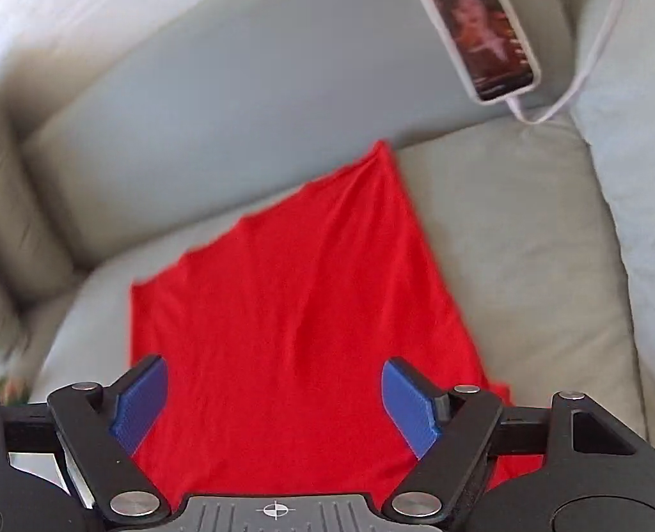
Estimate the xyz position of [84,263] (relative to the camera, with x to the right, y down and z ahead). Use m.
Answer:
(-0.480, -0.005, 0.865)

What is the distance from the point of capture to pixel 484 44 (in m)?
0.455

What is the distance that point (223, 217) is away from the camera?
0.668 meters

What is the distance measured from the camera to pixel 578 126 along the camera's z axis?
0.426 metres

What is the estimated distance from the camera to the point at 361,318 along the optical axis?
43.0 cm

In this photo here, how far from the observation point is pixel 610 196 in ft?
1.206

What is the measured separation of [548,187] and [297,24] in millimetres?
342

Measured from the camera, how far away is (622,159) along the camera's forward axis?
35.4 centimetres

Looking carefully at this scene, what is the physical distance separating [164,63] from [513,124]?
0.468 metres

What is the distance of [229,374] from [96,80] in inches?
21.08

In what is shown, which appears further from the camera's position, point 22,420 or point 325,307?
point 325,307

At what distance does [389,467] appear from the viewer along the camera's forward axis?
1.034 ft

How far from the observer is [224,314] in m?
0.521

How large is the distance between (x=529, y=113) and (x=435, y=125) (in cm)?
11.3

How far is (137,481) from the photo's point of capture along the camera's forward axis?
61mm

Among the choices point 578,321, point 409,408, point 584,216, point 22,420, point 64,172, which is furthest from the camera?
point 64,172

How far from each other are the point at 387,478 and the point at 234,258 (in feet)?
1.120

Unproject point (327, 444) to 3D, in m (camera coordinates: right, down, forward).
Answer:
(0.002, 0.140, 0.360)

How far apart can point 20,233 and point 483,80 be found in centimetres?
81.4

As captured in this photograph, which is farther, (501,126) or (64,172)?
(64,172)

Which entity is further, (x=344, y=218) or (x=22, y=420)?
(x=344, y=218)

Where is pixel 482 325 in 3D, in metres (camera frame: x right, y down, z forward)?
(0.124, 0.047, 0.365)

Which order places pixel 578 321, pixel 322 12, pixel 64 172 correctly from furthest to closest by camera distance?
pixel 64 172
pixel 322 12
pixel 578 321
